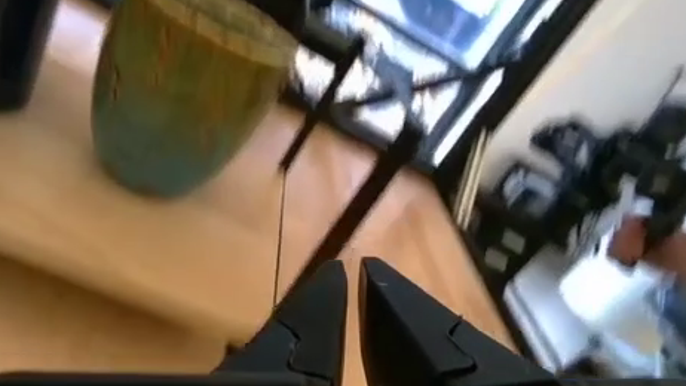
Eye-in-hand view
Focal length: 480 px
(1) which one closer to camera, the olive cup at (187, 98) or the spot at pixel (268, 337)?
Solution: spot at pixel (268, 337)
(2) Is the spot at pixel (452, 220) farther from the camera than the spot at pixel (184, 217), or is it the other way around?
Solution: spot at pixel (452, 220)
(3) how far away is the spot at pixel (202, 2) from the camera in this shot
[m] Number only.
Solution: 0.298
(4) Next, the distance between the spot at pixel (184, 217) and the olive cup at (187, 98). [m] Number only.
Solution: 0.088
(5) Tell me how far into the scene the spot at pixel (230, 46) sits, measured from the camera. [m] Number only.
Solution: 0.232
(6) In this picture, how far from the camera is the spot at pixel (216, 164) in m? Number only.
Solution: 0.279
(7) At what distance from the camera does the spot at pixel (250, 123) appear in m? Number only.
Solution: 0.273
